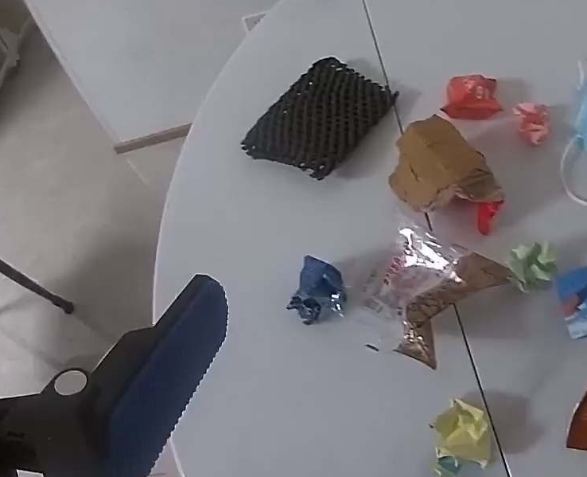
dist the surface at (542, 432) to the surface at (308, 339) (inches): 7
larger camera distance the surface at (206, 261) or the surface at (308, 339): surface at (206, 261)
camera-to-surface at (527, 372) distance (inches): 12
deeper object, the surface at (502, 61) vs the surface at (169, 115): surface at (169, 115)
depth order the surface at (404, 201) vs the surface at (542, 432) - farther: surface at (404, 201)
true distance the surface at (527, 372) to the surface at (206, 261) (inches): 11
